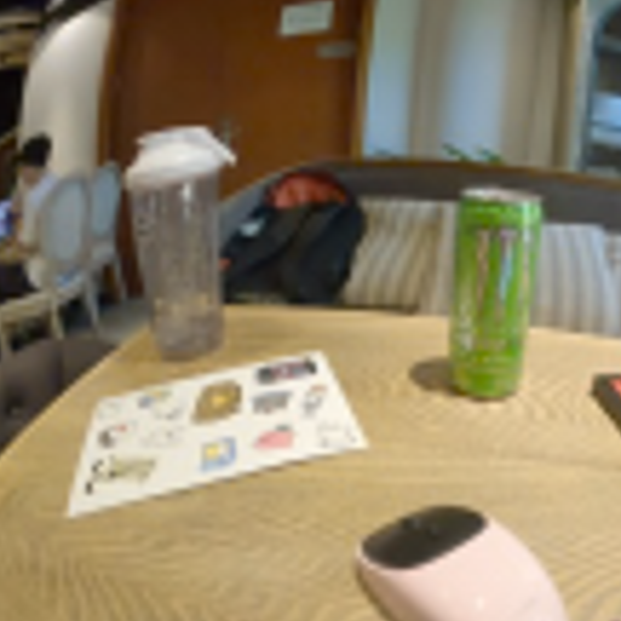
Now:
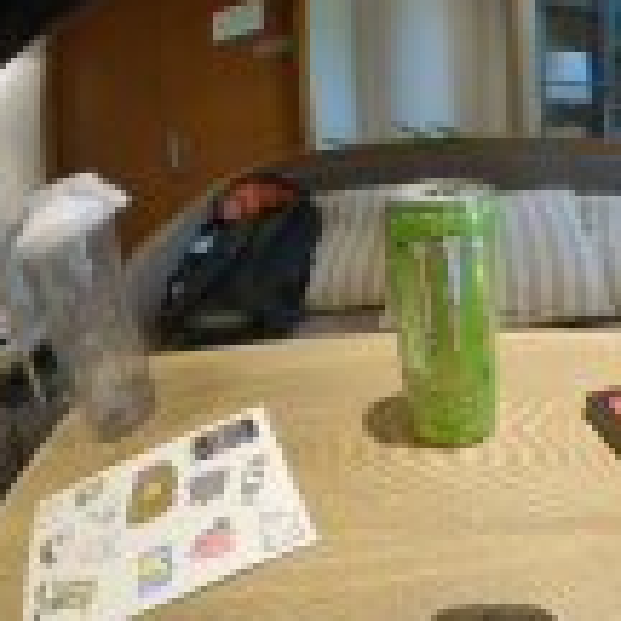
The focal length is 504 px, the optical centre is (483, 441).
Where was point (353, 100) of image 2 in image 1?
[405, 115]
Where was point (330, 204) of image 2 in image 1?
[376, 209]
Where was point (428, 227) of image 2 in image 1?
[492, 219]
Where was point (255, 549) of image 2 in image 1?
[313, 446]
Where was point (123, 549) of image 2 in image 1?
[187, 438]
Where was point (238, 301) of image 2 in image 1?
[280, 284]
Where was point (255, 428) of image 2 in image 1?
[315, 366]
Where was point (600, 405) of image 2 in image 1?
[604, 383]
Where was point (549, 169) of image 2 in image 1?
[582, 206]
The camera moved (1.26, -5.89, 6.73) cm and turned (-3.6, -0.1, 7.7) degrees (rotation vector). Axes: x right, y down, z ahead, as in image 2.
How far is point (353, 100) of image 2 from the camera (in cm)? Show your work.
In image 1: (405, 115)
Lens distortion: too large to triangulate
Depth by eye ≈ 209.8 cm
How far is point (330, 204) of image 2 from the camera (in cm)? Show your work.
In image 1: (376, 209)
Lens distortion: too large to triangulate
Depth by eye ≈ 116.2 cm
